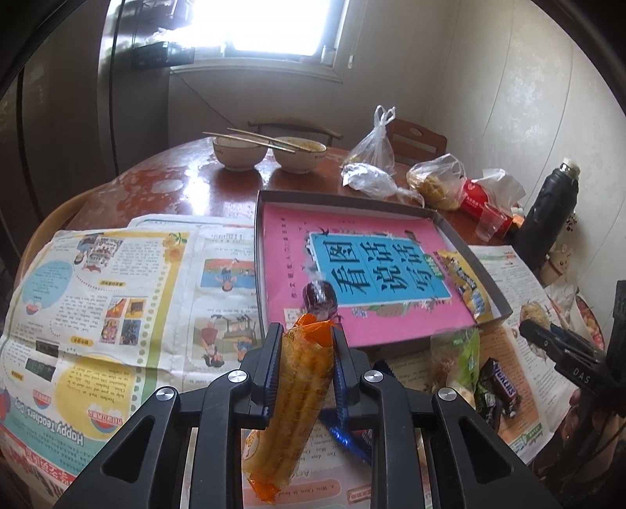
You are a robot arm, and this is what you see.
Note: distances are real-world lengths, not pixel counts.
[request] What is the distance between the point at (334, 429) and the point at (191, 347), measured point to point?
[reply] 12.8 cm
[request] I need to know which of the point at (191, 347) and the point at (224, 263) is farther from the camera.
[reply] the point at (224, 263)
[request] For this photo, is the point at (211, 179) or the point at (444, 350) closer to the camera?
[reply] the point at (444, 350)
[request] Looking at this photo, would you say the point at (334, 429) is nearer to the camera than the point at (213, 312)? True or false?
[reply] true
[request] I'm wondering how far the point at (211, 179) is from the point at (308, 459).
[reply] 43.7 cm
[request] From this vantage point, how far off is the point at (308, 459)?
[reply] 13.0 cm
